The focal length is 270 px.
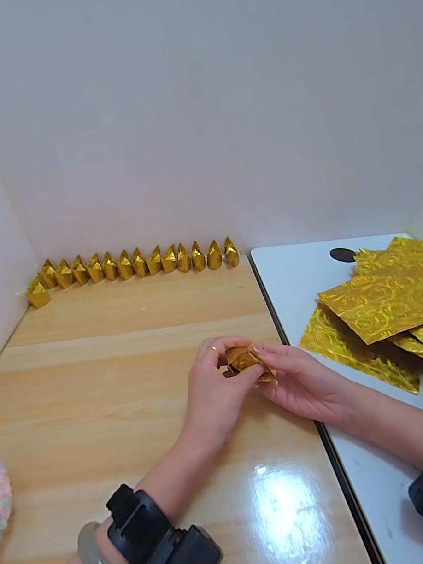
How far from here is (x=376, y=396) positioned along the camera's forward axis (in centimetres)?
28.3

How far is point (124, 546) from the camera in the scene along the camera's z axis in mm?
199

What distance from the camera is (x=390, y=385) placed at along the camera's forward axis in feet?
1.123

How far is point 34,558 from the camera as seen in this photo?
0.242 metres

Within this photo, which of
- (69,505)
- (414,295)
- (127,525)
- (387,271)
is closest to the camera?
(127,525)

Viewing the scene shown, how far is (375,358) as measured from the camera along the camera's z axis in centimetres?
37.5

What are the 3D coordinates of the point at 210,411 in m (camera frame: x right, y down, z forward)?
(-0.001, 0.125, 0.257)

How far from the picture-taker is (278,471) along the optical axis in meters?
0.290

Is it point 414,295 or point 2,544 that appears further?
point 414,295

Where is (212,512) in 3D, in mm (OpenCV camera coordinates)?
(1, 225, 260)

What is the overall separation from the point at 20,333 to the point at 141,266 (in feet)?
0.814

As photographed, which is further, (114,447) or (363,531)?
(114,447)

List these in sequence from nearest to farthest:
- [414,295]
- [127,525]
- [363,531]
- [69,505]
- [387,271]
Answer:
[127,525] → [363,531] → [69,505] → [414,295] → [387,271]

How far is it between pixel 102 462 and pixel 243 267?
417mm

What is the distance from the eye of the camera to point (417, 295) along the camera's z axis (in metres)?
0.391

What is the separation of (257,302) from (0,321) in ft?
1.614

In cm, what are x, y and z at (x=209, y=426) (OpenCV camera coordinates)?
(-0.2, 13.6, 25.1)

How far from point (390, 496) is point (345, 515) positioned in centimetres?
4.7

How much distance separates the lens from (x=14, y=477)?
0.290 metres

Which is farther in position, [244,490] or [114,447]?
[114,447]

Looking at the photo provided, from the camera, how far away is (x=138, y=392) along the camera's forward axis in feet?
1.179

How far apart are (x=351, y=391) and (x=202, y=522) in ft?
0.653

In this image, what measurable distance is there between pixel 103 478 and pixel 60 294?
38.6 centimetres
